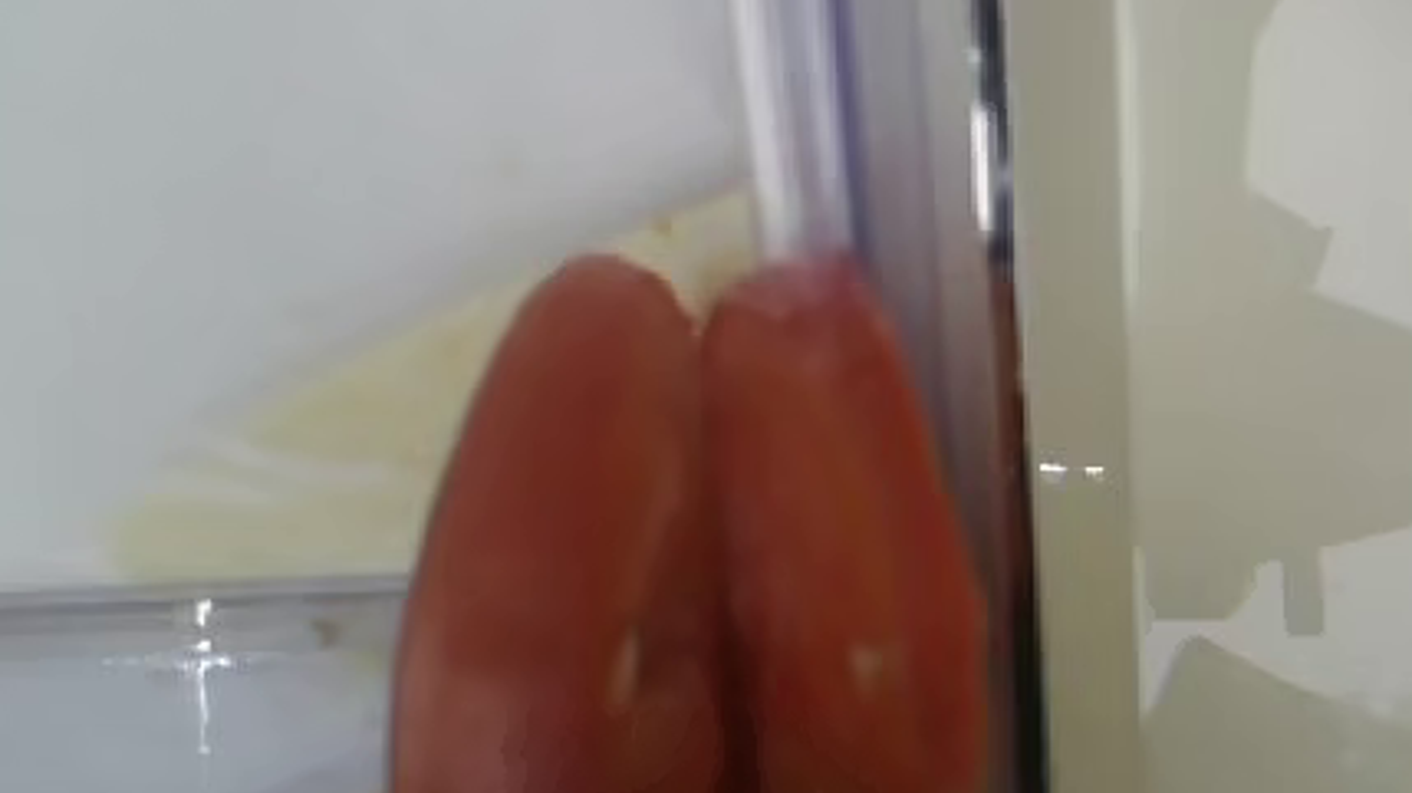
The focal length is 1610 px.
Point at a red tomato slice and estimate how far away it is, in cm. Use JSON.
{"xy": [557, 699], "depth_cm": 10.4}
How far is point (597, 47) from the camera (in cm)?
14.3
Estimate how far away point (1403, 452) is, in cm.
14.6
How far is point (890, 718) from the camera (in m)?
0.106
